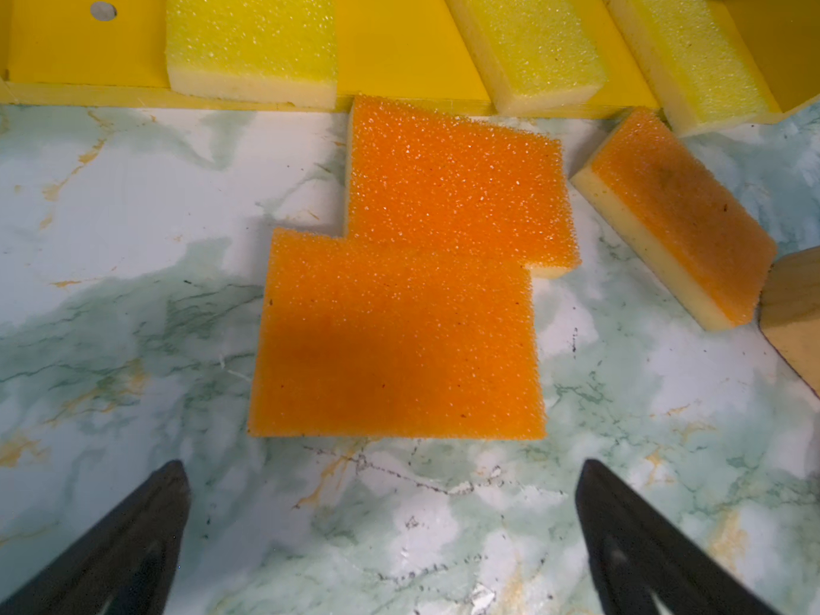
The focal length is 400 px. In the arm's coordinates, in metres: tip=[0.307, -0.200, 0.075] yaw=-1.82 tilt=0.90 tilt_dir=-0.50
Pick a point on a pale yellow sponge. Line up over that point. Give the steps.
Pale yellow sponge: pixel (251, 26)
Spot straight below the gripper: (321, 463)
Offset right in the image ~ -0.045 m
Offset up in the image ~ 0.158 m
Image right, in the arm's axes = (cos(yaw), sin(yaw)) = (cos(-1.82), sin(-1.82)) = (-0.247, -0.969)
Image up, in the arm's axes = (-sin(yaw), cos(yaw)) = (0.969, -0.247)
Move = offset right * image right + offset up * image up = -0.045 * (-0.247, -0.969) + 0.158 * (0.969, -0.247) = (0.164, 0.005) m
Target = tip + move = (0.307, -0.200) + (0.164, 0.005) = (0.471, -0.195) m
Length of the move = sqrt(0.164**2 + 0.005**2) = 0.164 m
Lined up to begin with (within 0.02 m)? 0.164 >= 0.02, so no
